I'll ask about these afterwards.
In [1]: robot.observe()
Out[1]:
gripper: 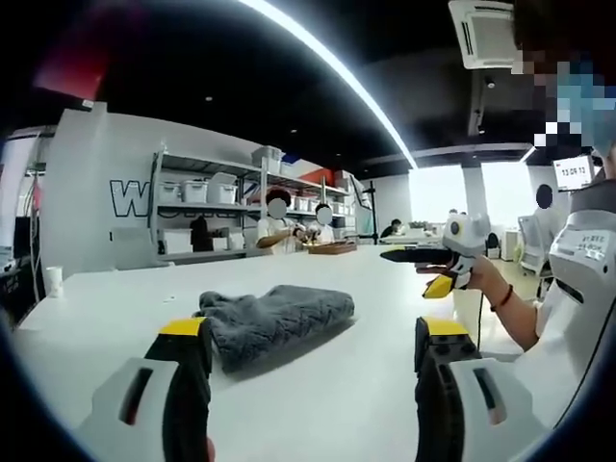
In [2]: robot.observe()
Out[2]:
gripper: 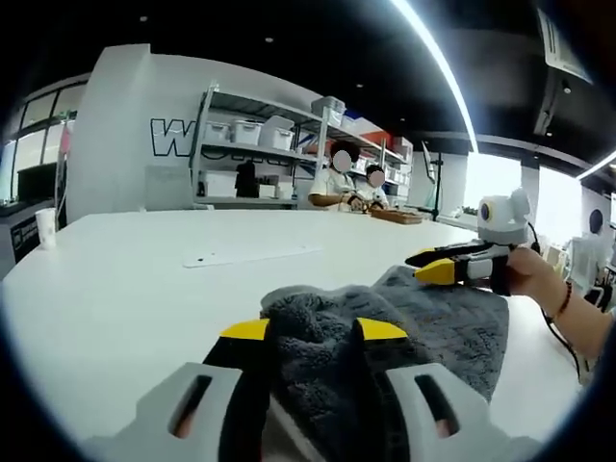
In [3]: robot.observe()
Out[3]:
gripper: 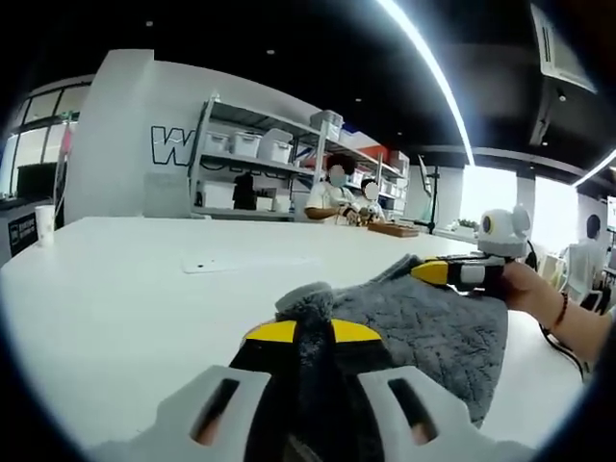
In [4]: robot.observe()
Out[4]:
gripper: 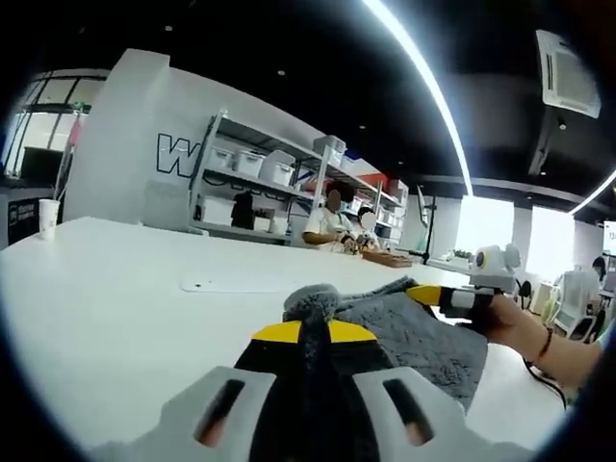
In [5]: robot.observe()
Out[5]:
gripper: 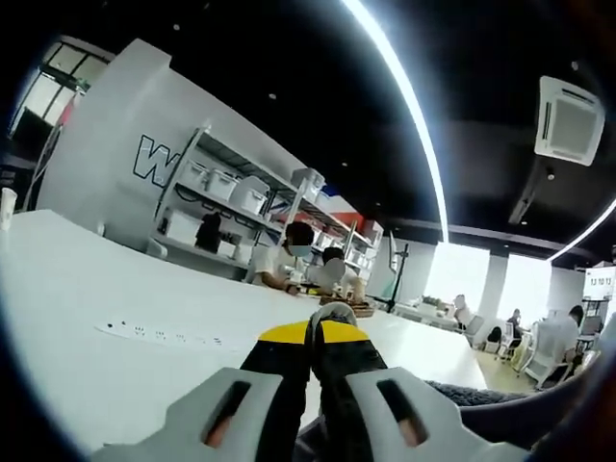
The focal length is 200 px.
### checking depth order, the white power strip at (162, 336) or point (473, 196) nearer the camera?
white power strip at (162, 336)

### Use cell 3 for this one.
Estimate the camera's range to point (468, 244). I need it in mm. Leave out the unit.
1234

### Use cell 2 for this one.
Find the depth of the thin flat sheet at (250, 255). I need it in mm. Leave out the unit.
369

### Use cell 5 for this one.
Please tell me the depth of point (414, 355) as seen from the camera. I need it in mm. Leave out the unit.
593

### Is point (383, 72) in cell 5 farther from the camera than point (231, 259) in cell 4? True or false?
true

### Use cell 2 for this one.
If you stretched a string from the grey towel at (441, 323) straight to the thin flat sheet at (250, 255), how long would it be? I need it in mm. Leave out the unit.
327

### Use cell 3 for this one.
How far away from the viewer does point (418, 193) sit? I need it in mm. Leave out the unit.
5081

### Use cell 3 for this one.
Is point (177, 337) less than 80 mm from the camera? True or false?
false

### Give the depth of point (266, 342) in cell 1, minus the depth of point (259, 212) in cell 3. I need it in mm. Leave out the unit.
-1922

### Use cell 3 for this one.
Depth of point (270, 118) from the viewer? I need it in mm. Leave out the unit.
2101

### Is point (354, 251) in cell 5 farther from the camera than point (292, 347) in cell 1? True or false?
true

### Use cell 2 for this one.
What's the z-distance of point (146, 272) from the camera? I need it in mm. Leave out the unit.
222

